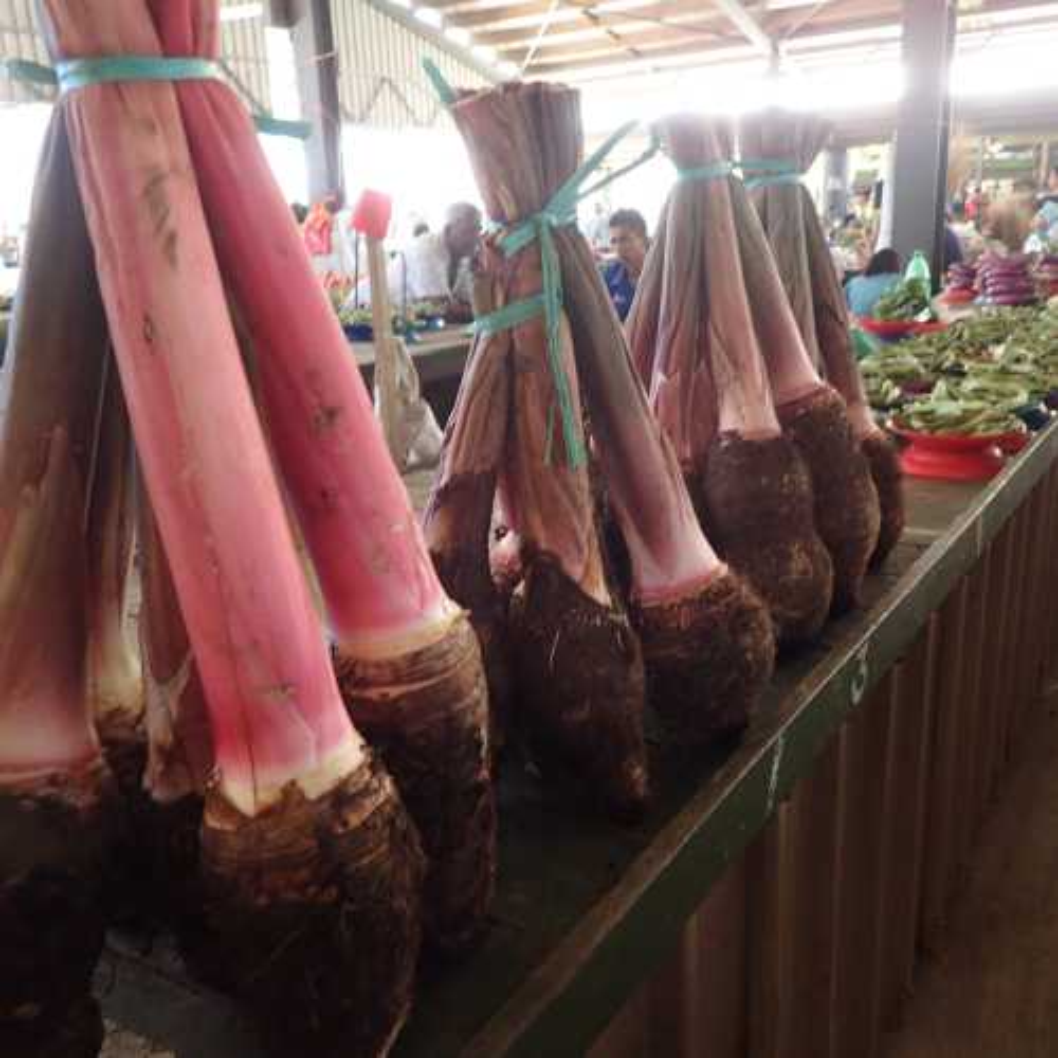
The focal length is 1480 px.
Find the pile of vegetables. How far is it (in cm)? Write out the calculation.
Position in the image: (578, 491)
Edges: (489, 92), (642, 809)
Apparent size = √((642 − 489)² + (809 − 92)²) = 733 px
Real size ≈ 59.0 cm
Distance from the camera = focal length × real size / apparent size = 1480 × 59.0 / 733 = 119.1 cm
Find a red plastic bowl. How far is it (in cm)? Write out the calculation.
Position in the image: (955, 453)
Edges: (902, 453), (1018, 449)
Apparent size = √((1018 − 902)² + (453 − 449)²) = 116 px
Real size ≈ 17.9 cm
Distance from the camera = focal length × real size / apparent size = 1480 × 17.9 / 116 = 228.4 cm
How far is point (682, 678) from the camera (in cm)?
121.9
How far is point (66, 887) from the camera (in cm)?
93.9
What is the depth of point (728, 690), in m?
1.228
